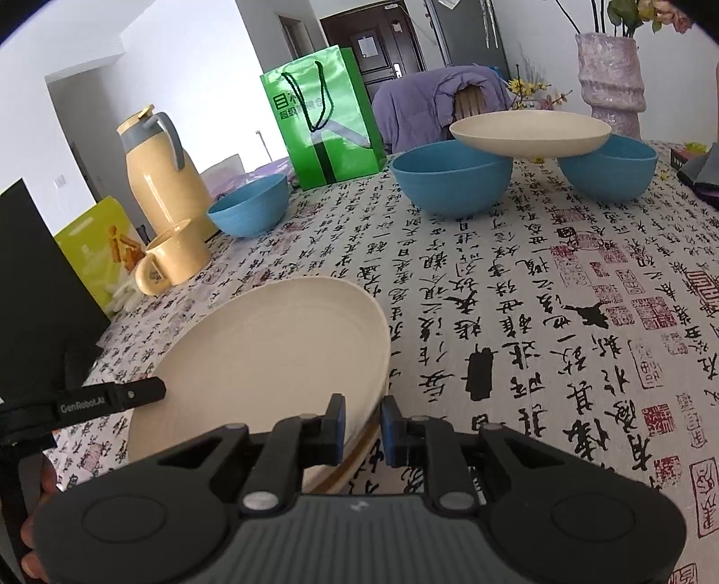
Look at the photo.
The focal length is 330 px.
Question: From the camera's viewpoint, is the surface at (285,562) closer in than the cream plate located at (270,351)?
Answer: Yes

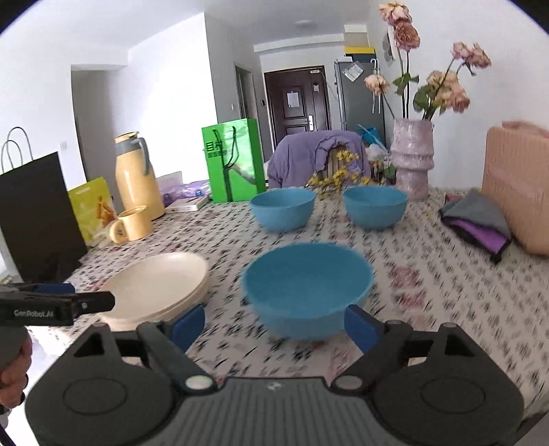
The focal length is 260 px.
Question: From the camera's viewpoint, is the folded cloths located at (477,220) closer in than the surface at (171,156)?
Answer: Yes

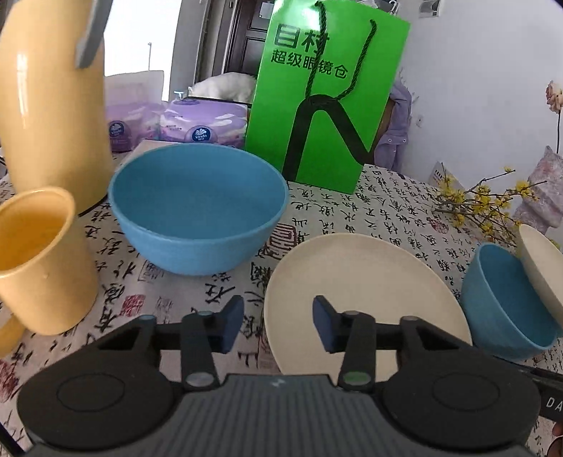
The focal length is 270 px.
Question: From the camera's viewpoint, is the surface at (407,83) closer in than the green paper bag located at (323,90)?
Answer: No

